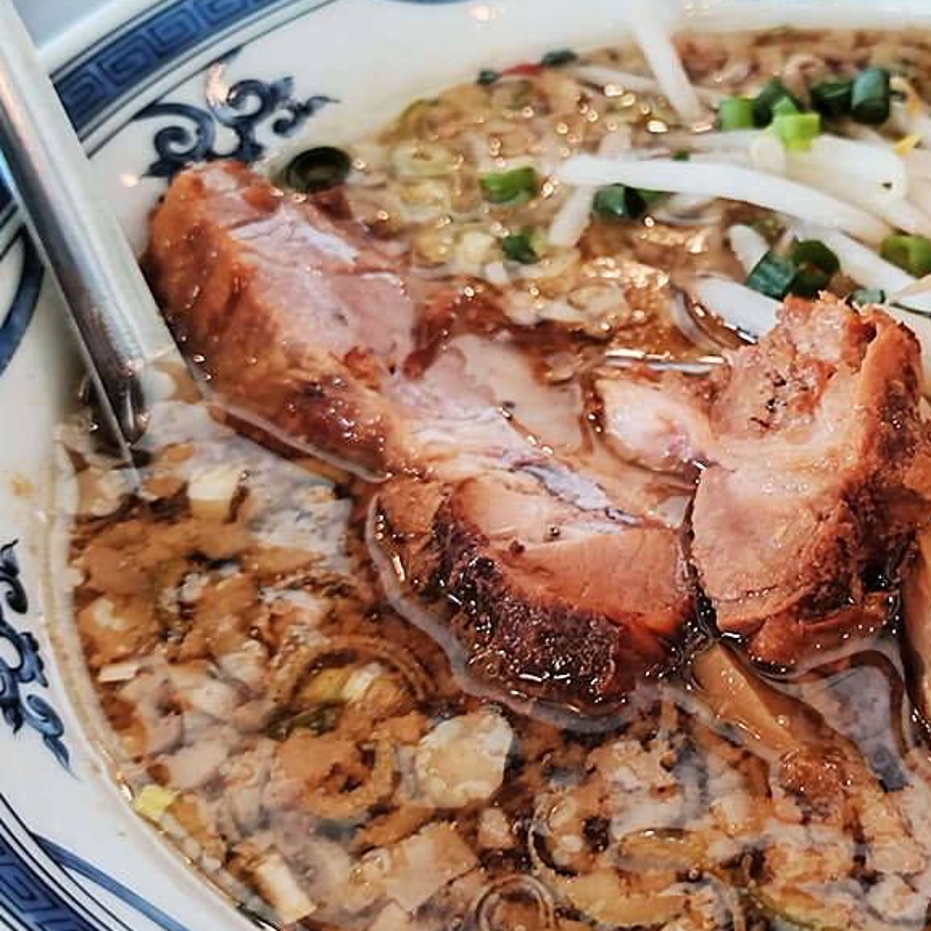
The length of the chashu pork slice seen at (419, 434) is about 8.5 centimetres.
